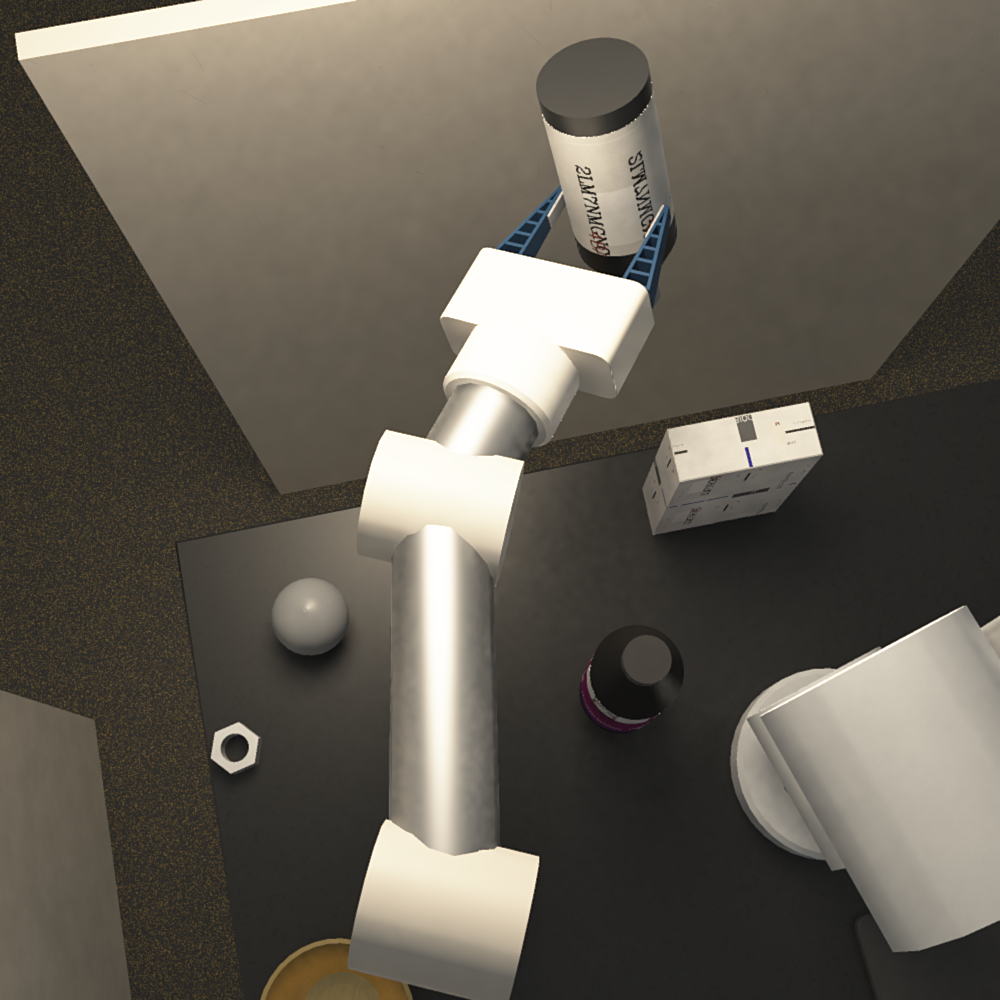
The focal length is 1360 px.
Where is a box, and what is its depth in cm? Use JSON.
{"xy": [730, 467], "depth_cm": 89.8}
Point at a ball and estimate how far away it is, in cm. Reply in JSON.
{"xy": [310, 616], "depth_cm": 97.6}
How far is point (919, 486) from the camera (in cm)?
106.0
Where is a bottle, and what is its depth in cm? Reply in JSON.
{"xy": [631, 678], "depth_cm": 84.0}
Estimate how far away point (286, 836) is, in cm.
99.3
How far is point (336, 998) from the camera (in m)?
0.962
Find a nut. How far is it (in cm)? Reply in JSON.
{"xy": [221, 744], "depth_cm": 99.4}
